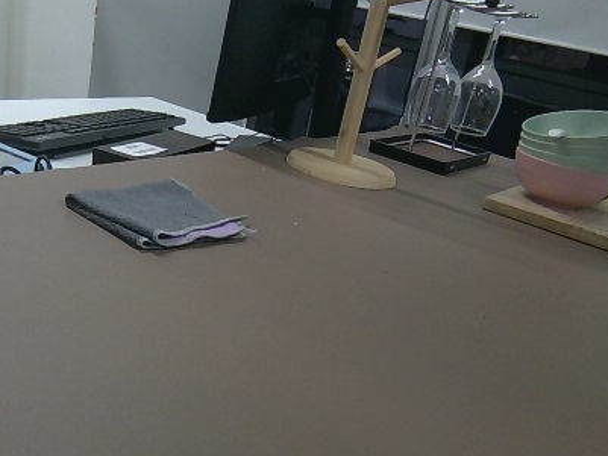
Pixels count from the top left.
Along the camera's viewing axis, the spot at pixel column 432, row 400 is 43 cm out.
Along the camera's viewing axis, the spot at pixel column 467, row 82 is 118 cm out.
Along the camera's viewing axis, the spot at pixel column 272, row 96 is 112 cm out.
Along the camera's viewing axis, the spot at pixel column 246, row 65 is 100 cm out.
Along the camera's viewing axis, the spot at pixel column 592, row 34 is 240 cm out.
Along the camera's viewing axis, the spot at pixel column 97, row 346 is 41 cm out.
